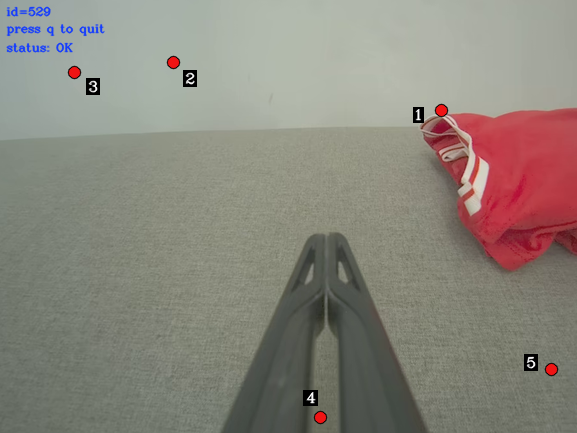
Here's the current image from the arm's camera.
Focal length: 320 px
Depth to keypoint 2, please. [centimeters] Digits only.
57
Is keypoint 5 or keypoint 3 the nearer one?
keypoint 5
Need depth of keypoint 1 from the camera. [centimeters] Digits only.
53
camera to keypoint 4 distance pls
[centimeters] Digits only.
14
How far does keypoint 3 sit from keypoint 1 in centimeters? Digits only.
64
